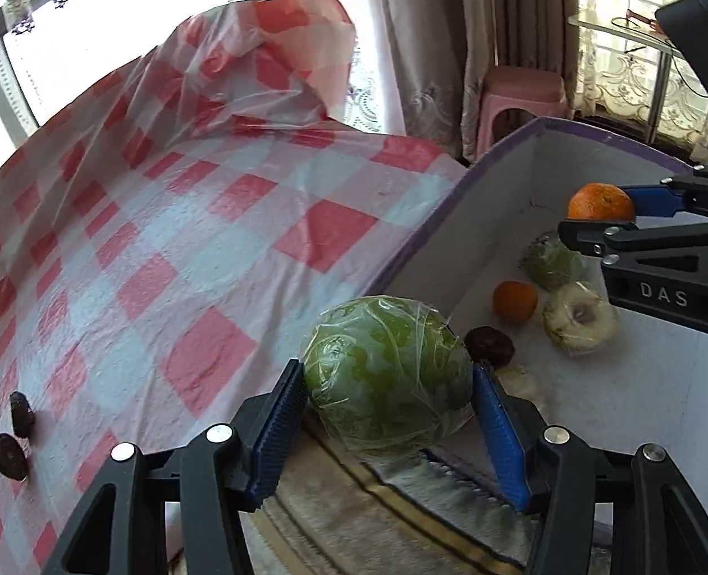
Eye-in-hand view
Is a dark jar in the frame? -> No.
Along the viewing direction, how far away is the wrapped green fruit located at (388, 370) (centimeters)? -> 9.6
